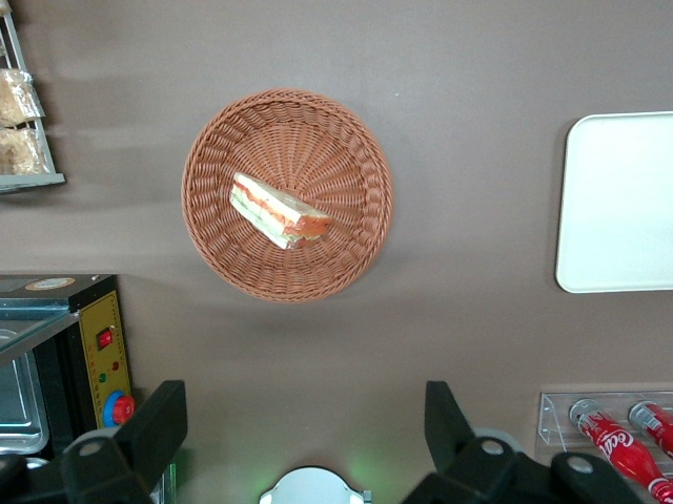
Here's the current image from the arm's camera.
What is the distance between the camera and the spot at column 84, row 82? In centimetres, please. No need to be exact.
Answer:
Around 58 centimetres.
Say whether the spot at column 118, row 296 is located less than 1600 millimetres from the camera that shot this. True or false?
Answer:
true
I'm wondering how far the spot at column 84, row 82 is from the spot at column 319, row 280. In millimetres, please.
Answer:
Straight line: 443 millimetres.
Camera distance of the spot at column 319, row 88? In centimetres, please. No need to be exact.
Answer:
Estimated at 58 centimetres.
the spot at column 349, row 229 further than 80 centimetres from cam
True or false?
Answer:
false
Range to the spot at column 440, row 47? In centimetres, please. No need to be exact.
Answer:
I'd estimate 56 centimetres.
